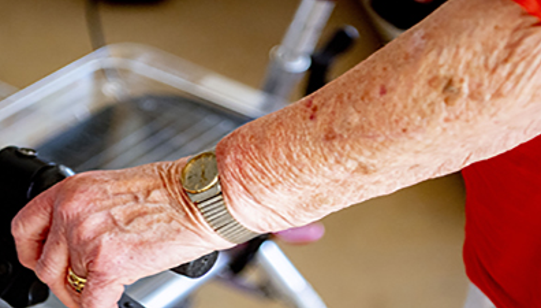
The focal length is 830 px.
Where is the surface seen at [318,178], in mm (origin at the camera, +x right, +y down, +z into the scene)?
(28, 14, 481)

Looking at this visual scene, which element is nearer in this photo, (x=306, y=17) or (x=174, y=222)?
(x=174, y=222)

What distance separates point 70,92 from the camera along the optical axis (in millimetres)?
1129

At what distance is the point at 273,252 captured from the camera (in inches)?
40.9

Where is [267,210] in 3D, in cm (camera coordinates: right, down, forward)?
(0, 3, 51)

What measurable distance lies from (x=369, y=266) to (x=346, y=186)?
1.37 meters

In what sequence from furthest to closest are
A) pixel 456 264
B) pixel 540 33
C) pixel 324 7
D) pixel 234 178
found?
pixel 456 264 → pixel 324 7 → pixel 234 178 → pixel 540 33

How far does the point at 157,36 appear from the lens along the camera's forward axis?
2463 millimetres

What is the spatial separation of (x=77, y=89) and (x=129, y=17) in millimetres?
1457

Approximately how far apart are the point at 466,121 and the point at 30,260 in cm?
32

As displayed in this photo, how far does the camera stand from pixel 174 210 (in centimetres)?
52

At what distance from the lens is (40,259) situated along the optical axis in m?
0.56

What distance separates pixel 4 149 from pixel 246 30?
1.95 meters

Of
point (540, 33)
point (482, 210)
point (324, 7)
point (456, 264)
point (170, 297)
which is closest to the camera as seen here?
point (540, 33)

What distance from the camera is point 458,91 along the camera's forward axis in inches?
16.8

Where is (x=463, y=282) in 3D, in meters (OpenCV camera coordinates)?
(0.43, 0.28, 1.82)

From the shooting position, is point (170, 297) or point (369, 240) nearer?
point (170, 297)

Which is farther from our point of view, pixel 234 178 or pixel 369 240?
pixel 369 240

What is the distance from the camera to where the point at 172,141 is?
105cm

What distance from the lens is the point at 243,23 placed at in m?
2.55

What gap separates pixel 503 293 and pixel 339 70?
5.49 ft

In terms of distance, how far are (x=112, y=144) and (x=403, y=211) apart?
1.08 metres

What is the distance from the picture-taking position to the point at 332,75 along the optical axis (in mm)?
2349
